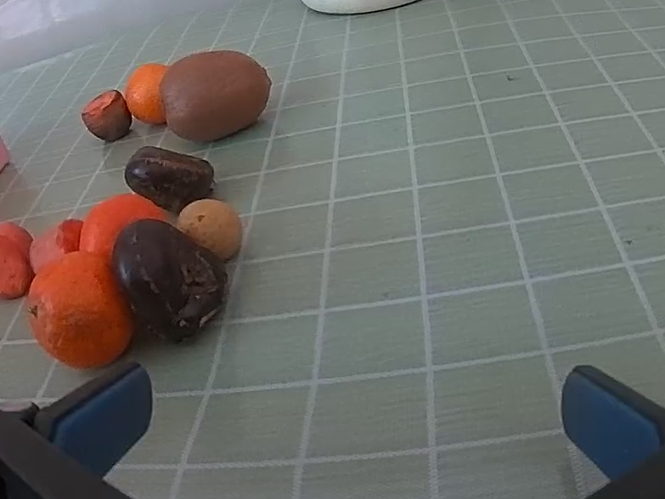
Q: What's the distance to the dark wrinkled fruit at <172, 281> from the camera position in cm? Answer in JSON.
A: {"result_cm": 20.9}
Q: I'm about to grab the dark wrinkled fruit at <172, 281>. How wide is it in cm? Answer in JSON.
A: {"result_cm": 4.3}
